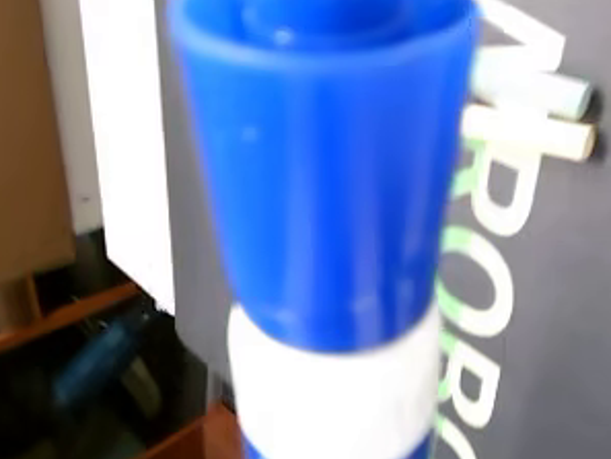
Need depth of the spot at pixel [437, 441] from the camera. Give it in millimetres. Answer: 286 mm
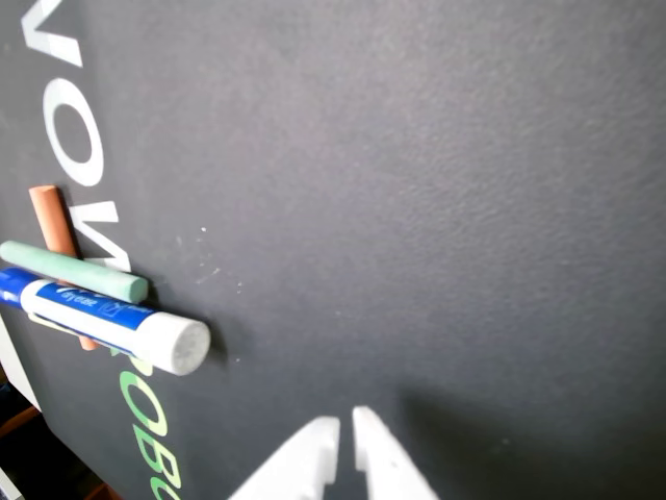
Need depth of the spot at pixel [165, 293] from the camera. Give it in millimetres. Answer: 136 mm
